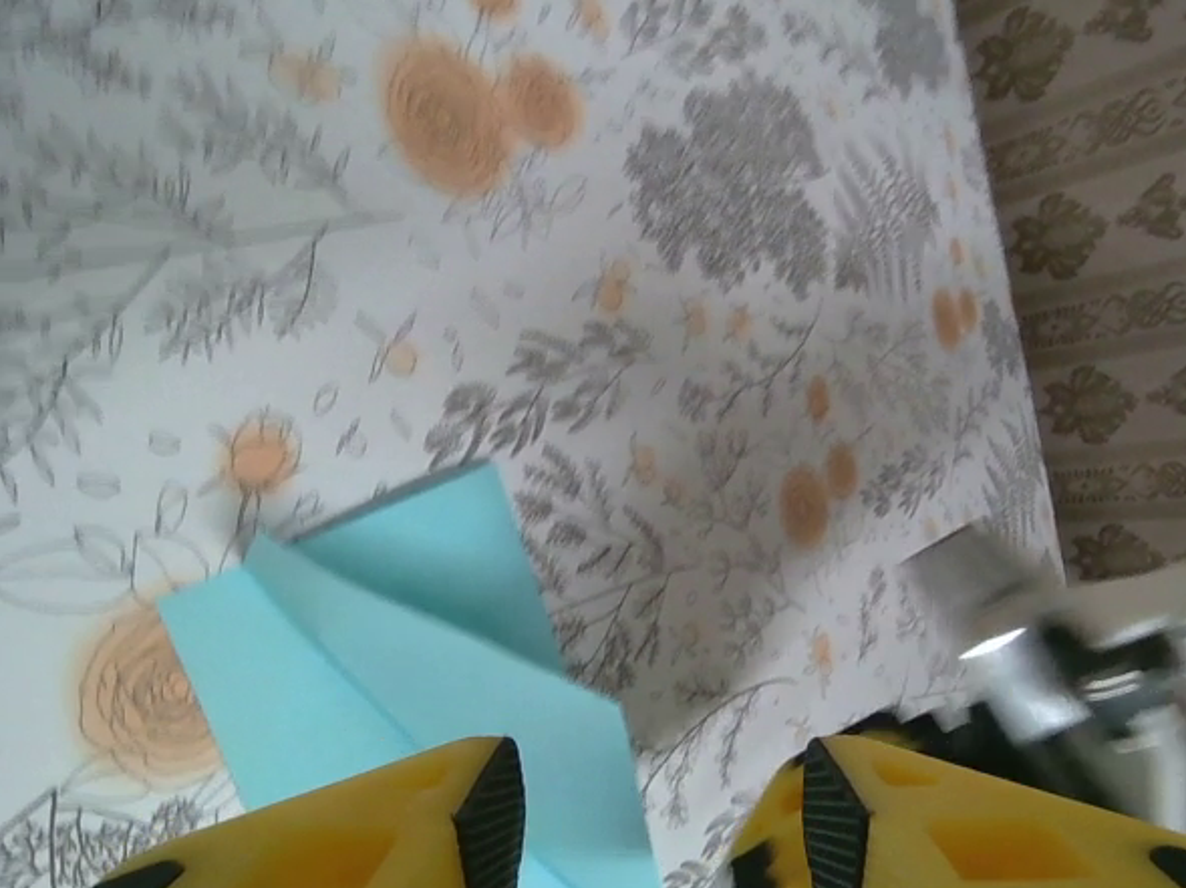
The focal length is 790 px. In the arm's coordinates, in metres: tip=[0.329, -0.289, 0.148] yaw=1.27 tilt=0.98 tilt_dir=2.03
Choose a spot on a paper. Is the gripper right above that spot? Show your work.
Paper: at (381, 645)
Where the gripper would land: (249, 695)
Gap right in the image: about 0.032 m
Gap up in the image: about 0.010 m
Image right, in the arm's axes = (cos(yaw), sin(yaw)) = (cos(1.27), sin(1.27)) = (0.296, 0.955)
Image up, in the arm's axes = (-sin(yaw), cos(yaw)) = (-0.955, 0.296)
Move = gap right * image right + gap up * image up = 0.032 * (0.296, 0.955) + 0.010 * (-0.955, 0.296) = (0.000, 0.034) m
Goal = tip + move = (0.329, -0.289) + (0.000, 0.034) = (0.329, -0.255) m
Length of the move = sqrt(0.000^2 + 0.034^2) = 0.034 m
Lined up (within 0.02 m)? 0.034 >= 0.02, so no
